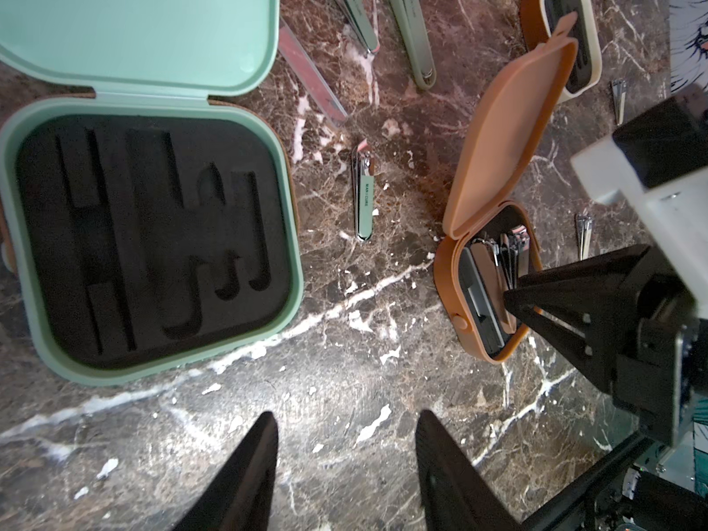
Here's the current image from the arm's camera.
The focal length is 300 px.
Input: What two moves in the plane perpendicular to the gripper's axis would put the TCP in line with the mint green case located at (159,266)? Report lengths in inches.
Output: Left by 3.3 inches, up by 0.9 inches
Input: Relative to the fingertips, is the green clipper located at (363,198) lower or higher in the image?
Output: Higher
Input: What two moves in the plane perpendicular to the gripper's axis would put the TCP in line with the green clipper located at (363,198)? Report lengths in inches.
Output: Right by 0.5 inches, up by 1.3 inches
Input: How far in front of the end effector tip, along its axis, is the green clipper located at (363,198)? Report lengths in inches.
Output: 4.9 inches
